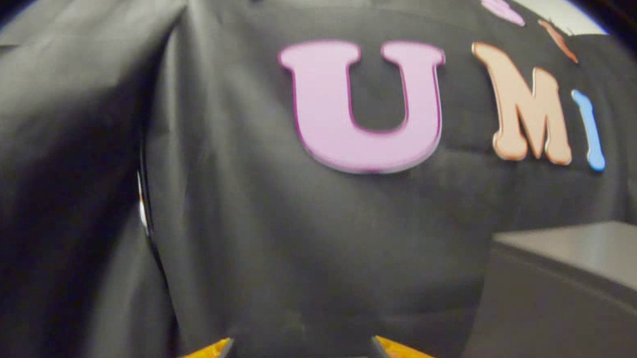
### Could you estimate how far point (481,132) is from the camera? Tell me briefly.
Estimated at 41.9cm.

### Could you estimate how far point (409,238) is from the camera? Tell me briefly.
Estimated at 42.8cm.

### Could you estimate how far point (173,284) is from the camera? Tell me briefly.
Estimated at 34.7cm.

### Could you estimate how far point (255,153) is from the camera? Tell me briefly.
Estimated at 43.5cm.

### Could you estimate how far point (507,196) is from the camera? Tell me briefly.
Estimated at 42.6cm.

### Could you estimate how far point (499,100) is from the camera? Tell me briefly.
Estimated at 40.3cm.

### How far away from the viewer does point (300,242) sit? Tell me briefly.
42.7cm.

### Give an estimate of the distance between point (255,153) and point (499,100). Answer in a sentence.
My estimate is 46.5cm.

